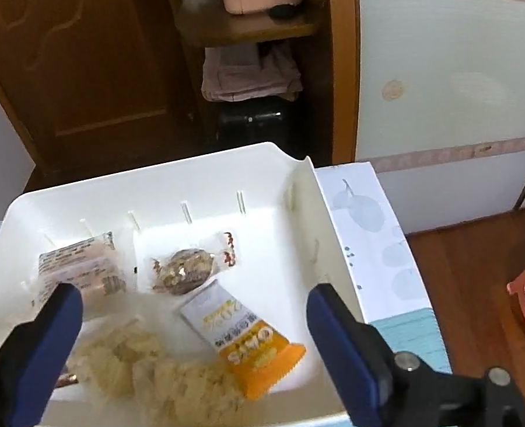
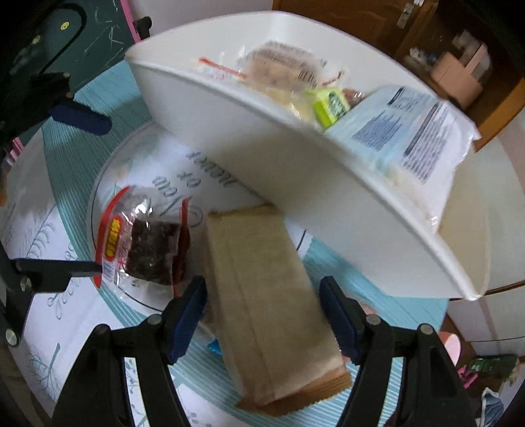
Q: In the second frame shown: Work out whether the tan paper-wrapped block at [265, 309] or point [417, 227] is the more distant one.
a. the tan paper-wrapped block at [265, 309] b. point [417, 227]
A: a
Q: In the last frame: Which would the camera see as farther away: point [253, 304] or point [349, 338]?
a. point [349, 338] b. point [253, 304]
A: b
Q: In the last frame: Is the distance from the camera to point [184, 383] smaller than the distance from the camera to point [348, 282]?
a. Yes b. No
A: a
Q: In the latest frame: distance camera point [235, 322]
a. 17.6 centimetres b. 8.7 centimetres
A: b
